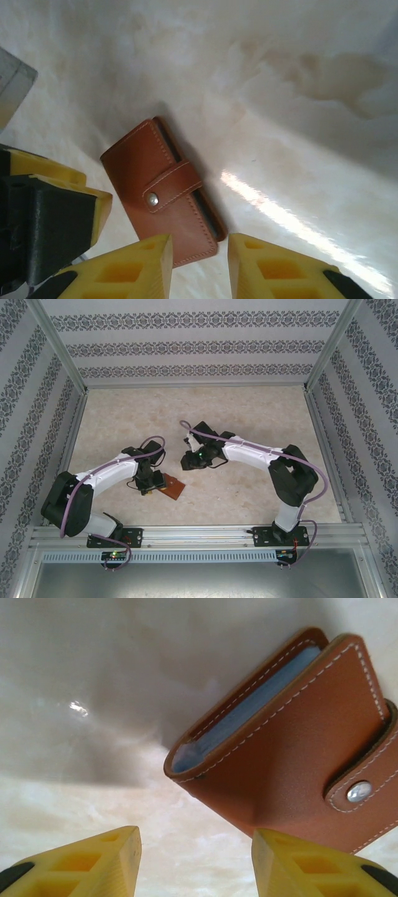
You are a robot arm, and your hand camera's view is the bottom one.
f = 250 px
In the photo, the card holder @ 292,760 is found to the right of the gripper.
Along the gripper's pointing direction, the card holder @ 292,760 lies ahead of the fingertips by 5 mm.
